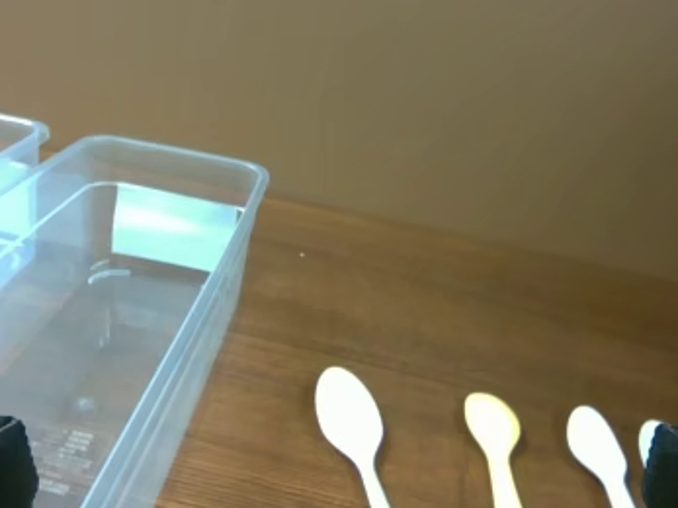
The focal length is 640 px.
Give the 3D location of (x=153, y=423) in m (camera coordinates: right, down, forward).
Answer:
(-0.074, 0.068, 0.258)

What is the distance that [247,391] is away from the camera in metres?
0.382

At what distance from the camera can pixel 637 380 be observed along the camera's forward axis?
0.467 meters

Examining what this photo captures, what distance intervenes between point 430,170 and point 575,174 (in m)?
0.134

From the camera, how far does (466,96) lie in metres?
0.568

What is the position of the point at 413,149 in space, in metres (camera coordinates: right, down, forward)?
(0.070, -0.100, 0.598)

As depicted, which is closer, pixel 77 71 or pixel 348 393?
pixel 348 393

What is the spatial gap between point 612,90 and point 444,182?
0.554 ft

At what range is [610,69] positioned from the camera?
1.773 feet

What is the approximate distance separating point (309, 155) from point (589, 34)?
272 mm

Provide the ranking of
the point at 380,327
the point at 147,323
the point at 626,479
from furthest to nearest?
1. the point at 380,327
2. the point at 147,323
3. the point at 626,479

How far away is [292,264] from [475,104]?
22.3cm

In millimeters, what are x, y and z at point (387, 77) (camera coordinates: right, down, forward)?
(44, -161, 568)

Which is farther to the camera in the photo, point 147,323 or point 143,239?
point 143,239

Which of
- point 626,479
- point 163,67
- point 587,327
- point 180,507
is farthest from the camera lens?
point 163,67

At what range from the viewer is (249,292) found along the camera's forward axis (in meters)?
0.475

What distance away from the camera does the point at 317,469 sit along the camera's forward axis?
1.114ft

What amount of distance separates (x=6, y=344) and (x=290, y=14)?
35.5 cm

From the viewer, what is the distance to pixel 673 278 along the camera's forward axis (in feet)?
2.054

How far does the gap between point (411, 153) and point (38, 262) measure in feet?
1.106

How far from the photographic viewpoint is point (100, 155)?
42.7 cm

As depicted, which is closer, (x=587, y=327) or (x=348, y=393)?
(x=348, y=393)

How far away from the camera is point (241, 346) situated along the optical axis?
1.372ft
